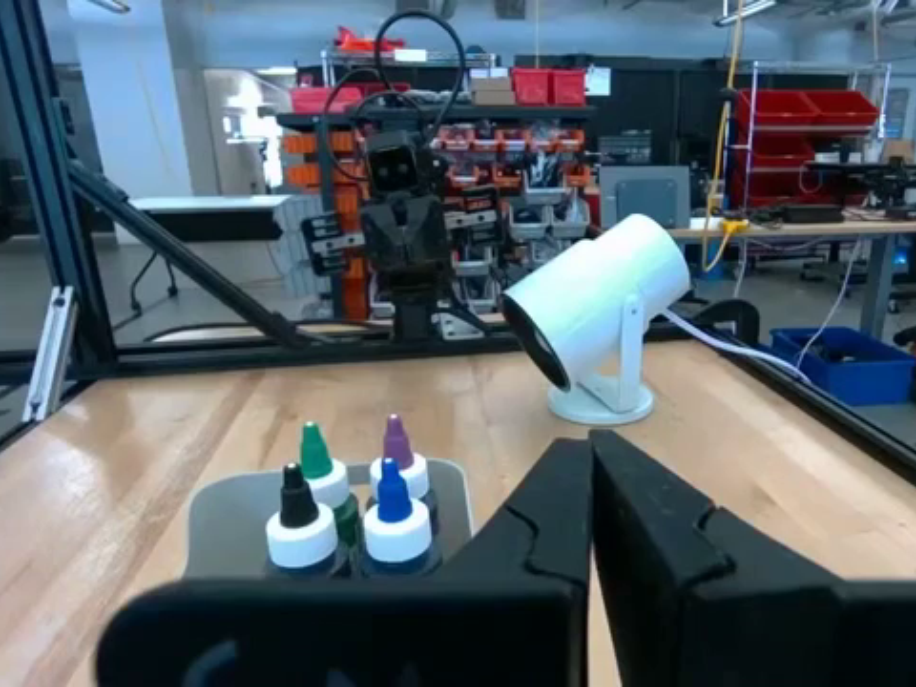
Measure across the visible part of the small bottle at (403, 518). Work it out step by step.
True size ≈ 2.7 cm
Endpoints: (363, 518), (428, 518)
Size in pixels = 428 - 363 = 65 px
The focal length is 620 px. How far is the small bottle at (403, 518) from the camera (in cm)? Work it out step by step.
Distance from the camera = focal length * true size / size in pixels = 620 * 2.7 / 65 = 25.8 cm
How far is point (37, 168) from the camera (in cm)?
60.8
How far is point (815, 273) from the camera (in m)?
4.191
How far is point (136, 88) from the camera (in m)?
4.488
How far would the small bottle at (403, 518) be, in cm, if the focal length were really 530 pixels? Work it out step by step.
Distance from the camera = focal length * true size / size in pixels = 530 * 2.7 / 65 = 22.0 cm
